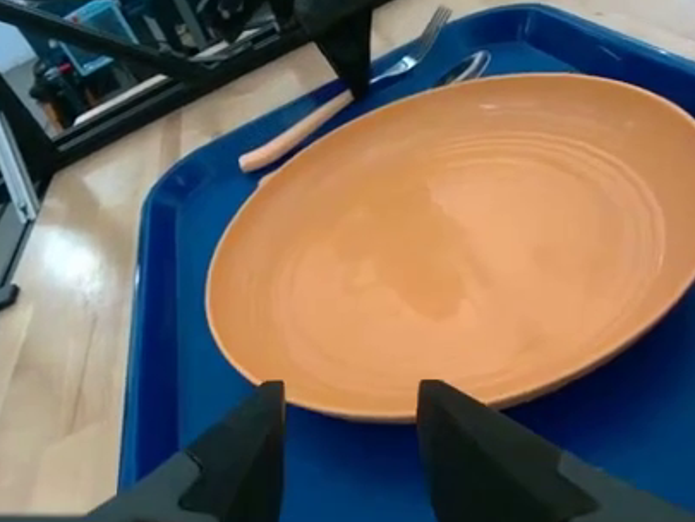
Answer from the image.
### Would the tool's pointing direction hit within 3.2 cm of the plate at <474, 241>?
no

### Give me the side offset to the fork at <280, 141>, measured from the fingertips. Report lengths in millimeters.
24 mm to the left

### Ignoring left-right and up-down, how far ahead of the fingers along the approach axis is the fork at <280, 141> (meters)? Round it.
0.36 m

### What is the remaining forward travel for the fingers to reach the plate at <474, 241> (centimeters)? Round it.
18 cm

